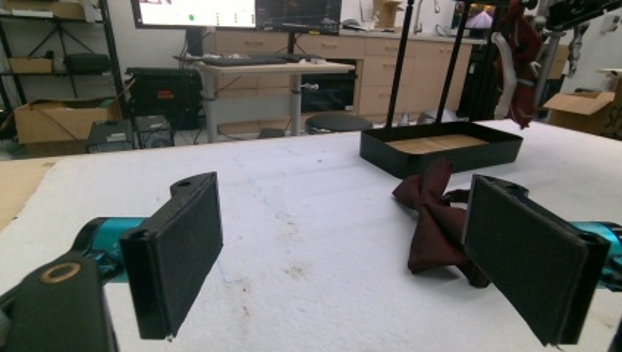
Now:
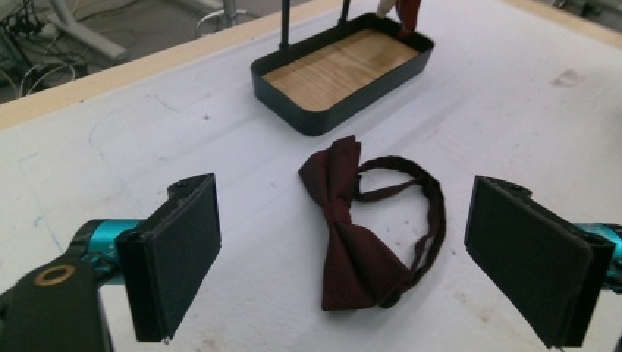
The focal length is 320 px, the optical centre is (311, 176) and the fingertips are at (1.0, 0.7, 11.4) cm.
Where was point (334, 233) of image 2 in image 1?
[423, 210]
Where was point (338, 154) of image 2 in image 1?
[431, 168]
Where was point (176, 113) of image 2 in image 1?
[297, 156]
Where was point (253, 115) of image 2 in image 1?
[356, 164]
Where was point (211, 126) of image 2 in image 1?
[322, 165]
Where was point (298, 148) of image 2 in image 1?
[393, 184]
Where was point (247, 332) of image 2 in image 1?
[332, 271]
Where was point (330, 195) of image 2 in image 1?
[422, 191]
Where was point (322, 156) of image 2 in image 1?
[415, 177]
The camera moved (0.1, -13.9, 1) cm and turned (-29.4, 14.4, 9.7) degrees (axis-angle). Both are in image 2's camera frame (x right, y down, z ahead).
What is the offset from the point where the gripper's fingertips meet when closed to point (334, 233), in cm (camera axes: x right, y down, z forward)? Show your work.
In image 1: (423, 210)
Lens distortion: small
Corrected for the turn = (423, 210) rotated by (29.4, -14.4, -9.7) degrees = (333, 27)
Shift in y = 27 − 233 = -206 px
Pixels from centre = 27 − 176 = -149 px
Depth = (focal length × move down − pixels from centre × move ahead) ÷ shift = (320 × (-13.9) − (-149) × 1) ÷ (-206) = (-4448 − (-149)) ÷ (-206) = -4299 ÷ (-206) = 20.9 cm
Right of the camera = (x − centre x) × depth ÷ focal length = (334 − 311) × 20.9 ÷ 320 = 1.5 cm
Down from the camera = (y − centre y) × depth ÷ focal length = (233 − 176) × 20.9 ÷ 320 = 3.7 cm
From the fingertips = (right, down, depth) − fingertips = (1.5, 3.7, 20.9) − (1.0, 0.7, 11.4) = (0.5, 3.0, 9.5) cm
Between the fingers? no
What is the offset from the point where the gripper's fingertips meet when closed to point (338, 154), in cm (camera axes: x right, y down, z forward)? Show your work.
In image 1: (431, 168)
Lens distortion: small
Corrected for the turn = (431, 168) rotated by (29.4, -14.4, -9.7) degrees = (338, -25)
Shift in y = -25 − 154 = -179 px
Pixels from centre = -25 − 176 = -201 px
Depth = (focal length × move down − pixels from centre × move ahead) ÷ shift = (320 × (-13.9) − (-201) × 1) ÷ (-179) = (-4448 − (-201)) ÷ (-179) = -4247 ÷ (-179) = 23.7 cm
Right of the camera = (x − centre x) × depth ÷ focal length = (338 − 311) × 23.7 ÷ 320 = 2.0 cm
Down from the camera = (y − centre y) × depth ÷ focal length = (154 − 176) × 23.7 ÷ 320 = -1.6 cm
From the fingertips = (right, down, depth) − fingertips = (2.0, -1.6, 23.7) − (1.0, 0.7, 11.4) = (1.0, -2.3, 12.3) cm
Between the fingers? no
